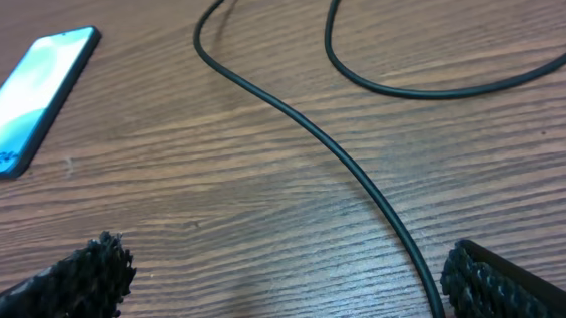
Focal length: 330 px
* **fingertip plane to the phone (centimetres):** 16.7
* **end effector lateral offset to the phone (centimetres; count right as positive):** -22.6
